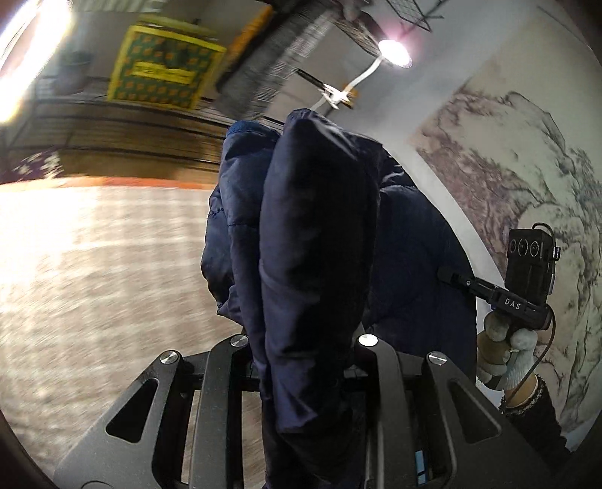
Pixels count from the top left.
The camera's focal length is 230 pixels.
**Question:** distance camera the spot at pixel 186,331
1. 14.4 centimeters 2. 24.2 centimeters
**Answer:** 2. 24.2 centimeters

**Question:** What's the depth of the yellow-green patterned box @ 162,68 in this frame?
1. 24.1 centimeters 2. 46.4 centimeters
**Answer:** 2. 46.4 centimeters

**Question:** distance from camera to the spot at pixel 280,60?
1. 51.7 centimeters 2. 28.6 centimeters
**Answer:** 1. 51.7 centimeters

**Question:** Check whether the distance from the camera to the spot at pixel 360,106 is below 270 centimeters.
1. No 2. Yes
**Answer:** 2. Yes

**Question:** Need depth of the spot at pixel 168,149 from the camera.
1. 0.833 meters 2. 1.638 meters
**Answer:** 1. 0.833 meters

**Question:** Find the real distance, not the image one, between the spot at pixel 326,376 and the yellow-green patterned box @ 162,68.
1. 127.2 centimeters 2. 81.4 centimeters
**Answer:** 2. 81.4 centimeters

